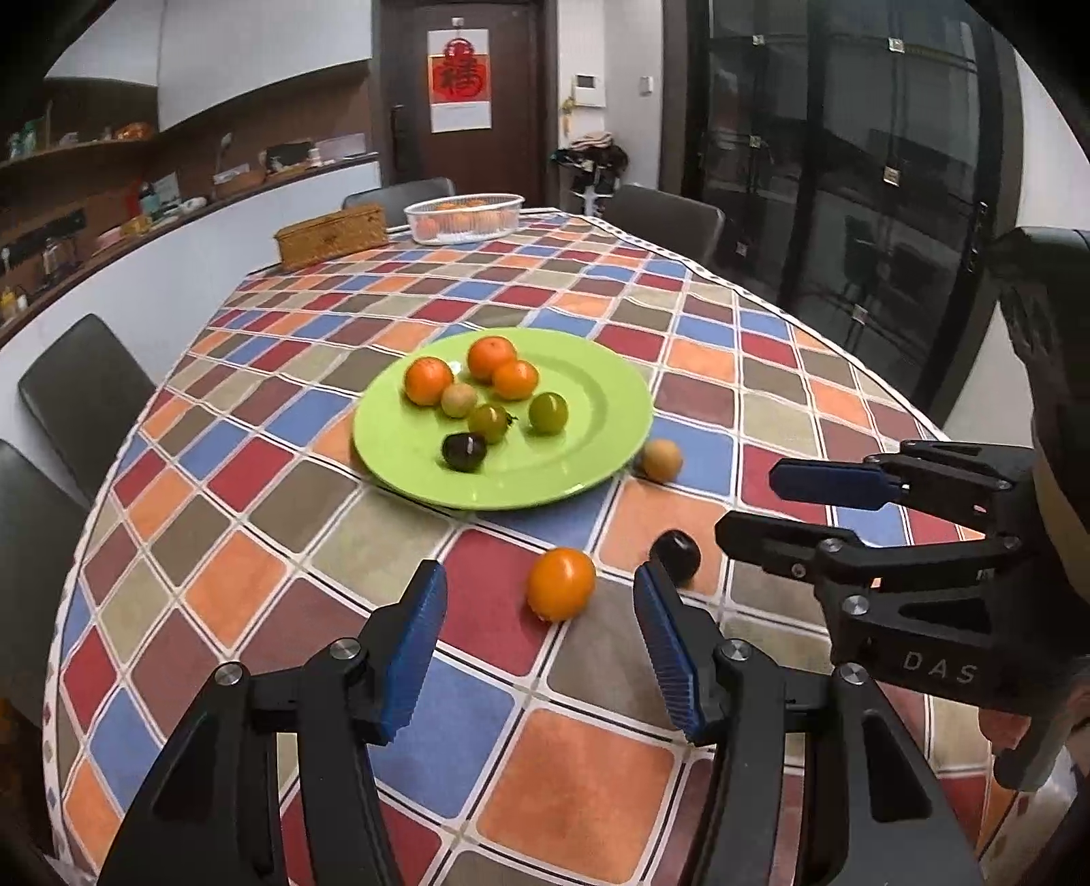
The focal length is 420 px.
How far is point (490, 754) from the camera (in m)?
0.143
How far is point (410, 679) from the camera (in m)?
0.082
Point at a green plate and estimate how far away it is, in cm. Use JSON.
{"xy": [528, 469], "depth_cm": 25.3}
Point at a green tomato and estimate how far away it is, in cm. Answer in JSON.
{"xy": [546, 407], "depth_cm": 27.2}
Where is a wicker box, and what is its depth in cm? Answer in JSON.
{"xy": [357, 229], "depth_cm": 72.7}
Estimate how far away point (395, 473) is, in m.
0.240
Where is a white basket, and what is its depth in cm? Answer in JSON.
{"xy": [467, 217], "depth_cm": 71.2}
